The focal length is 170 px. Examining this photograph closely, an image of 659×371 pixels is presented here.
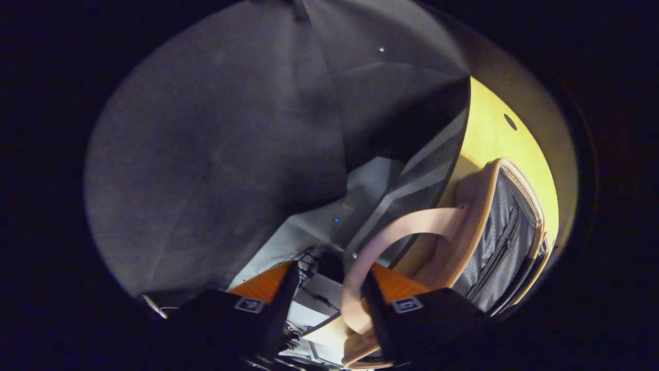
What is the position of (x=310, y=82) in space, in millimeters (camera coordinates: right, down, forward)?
(-35, -230, 246)

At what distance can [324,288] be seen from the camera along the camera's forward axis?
428 millimetres

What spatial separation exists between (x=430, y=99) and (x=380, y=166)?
0.559 meters

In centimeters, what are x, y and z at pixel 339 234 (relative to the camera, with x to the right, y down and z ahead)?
(5.5, 26.9, 86.2)

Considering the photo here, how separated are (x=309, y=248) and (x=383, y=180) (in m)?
0.591

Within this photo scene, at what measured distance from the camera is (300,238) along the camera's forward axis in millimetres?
862

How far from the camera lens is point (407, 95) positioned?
35.4cm

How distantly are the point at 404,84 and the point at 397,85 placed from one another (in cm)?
2.3

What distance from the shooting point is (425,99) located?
361mm

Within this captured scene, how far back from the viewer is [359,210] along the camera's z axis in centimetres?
87.8

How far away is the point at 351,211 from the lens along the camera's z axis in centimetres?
88.0

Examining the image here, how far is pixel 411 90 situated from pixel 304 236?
882mm

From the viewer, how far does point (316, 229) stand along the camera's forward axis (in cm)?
87.2

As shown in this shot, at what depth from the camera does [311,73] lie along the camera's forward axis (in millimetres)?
229

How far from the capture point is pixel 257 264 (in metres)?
0.806

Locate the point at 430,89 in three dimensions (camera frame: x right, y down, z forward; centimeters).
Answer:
(29.1, -32.7, 32.0)
